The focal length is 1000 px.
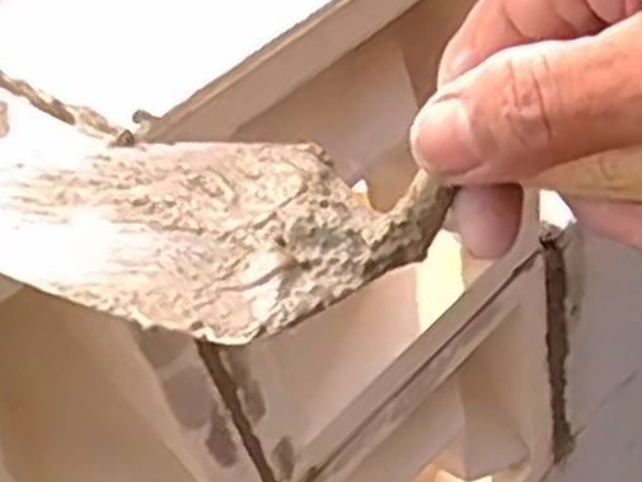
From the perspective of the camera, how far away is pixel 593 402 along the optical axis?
0.971m

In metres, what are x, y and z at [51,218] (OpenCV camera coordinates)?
(-0.069, -0.005, 0.275)

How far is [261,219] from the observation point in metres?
0.276

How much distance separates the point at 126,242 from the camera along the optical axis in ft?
0.882

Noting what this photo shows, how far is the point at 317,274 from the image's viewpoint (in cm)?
25.8

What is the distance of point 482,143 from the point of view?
222 millimetres

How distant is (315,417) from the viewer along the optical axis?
0.443m

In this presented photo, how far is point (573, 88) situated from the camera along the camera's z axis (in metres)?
0.203

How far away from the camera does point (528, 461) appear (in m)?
0.626

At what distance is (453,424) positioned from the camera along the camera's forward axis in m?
0.547

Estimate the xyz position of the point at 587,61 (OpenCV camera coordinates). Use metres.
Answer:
(0.054, -0.036, 0.203)

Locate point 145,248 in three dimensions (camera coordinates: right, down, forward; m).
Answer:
(-0.044, 0.003, 0.266)
